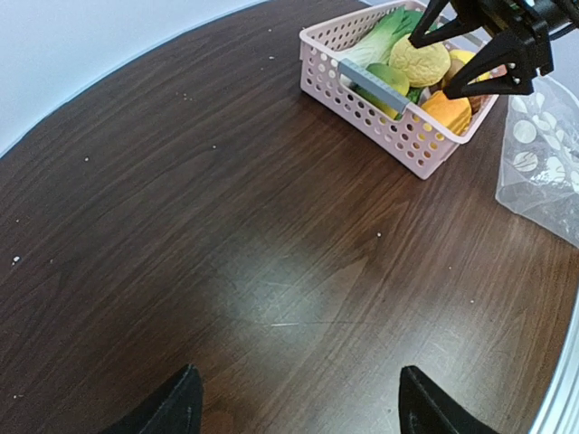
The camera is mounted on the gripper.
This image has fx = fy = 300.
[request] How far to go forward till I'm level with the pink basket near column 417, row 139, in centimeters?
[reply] 23.1 centimeters
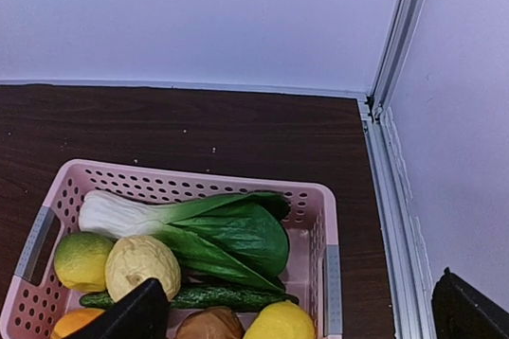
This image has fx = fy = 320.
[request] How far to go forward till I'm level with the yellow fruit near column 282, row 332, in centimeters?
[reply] 7.6 centimeters
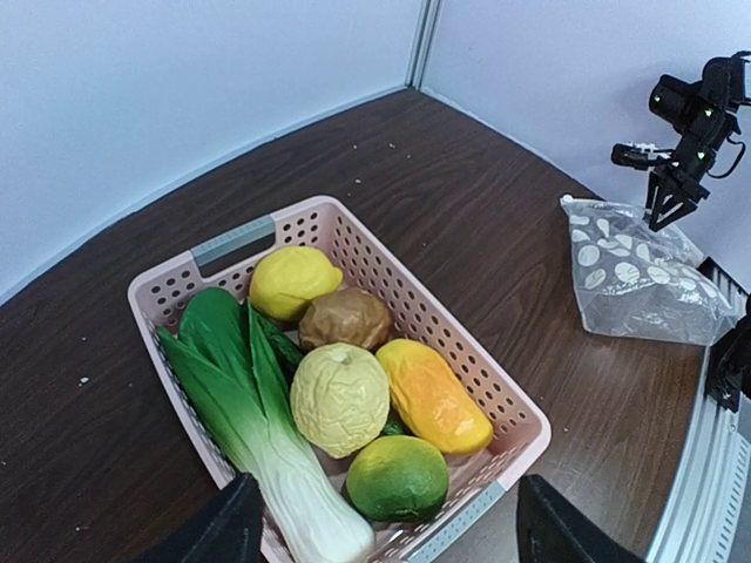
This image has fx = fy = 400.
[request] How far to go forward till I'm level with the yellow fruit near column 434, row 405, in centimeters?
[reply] 17.0 centimeters
